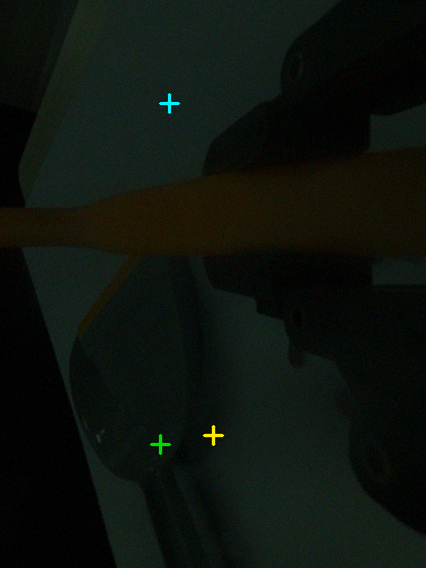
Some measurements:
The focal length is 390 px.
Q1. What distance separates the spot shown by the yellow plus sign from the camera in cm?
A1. 26.2

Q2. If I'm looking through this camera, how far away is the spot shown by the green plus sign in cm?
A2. 27.2

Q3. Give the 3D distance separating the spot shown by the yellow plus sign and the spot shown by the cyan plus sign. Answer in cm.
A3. 22.6

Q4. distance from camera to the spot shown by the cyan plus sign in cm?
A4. 25.7

